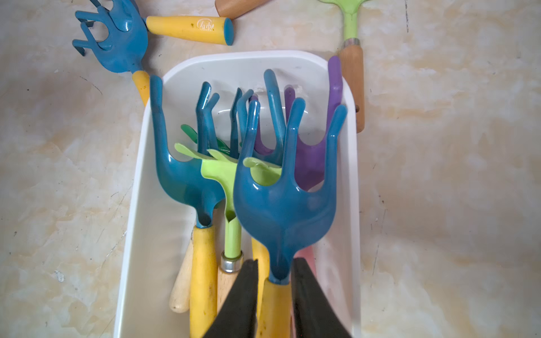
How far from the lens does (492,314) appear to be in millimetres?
159

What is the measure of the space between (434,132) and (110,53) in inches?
14.55

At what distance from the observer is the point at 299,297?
0.072 meters

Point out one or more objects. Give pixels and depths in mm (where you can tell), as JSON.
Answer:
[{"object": "blue rake", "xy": [281, 205]}, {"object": "storage box", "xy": [234, 58], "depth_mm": 155}]

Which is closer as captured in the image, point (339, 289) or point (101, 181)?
point (339, 289)

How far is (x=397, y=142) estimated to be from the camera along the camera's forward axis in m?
0.189

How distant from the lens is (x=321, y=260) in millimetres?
180

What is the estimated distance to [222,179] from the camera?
0.480 feet

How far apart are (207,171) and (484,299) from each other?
25.4 centimetres

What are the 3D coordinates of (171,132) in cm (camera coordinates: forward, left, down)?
(16.2, 8.6, -2.7)

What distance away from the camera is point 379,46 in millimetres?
206

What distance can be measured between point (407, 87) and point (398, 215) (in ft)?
0.401

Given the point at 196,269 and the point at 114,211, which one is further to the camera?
the point at 114,211

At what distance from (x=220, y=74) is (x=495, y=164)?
10.39 inches

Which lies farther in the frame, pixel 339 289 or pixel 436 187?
pixel 436 187

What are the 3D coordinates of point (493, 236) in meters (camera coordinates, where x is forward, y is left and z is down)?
(0.167, -0.196, 0.058)

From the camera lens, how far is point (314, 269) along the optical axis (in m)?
0.174

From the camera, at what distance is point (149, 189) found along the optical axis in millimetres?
149
